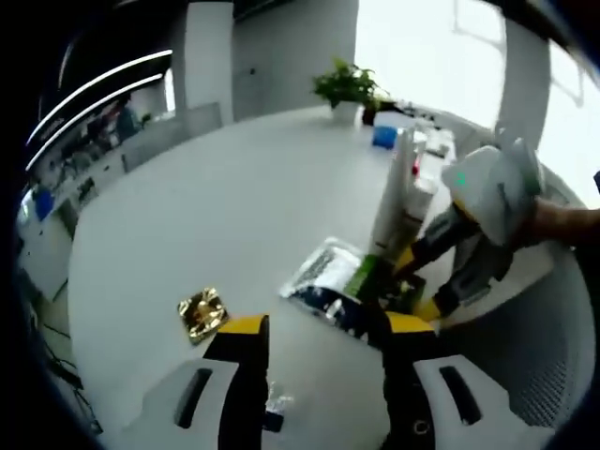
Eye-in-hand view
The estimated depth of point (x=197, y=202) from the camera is 0.37 m.
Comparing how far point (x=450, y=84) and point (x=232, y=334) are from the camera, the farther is point (x=450, y=84).
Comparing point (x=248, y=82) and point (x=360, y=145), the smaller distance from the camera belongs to point (x=360, y=145).
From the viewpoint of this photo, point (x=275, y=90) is 2.30 m away.
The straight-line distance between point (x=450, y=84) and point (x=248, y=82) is 2.77 m.
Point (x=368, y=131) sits 0.84 m from the camera.
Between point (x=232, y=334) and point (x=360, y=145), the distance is 0.69 m.
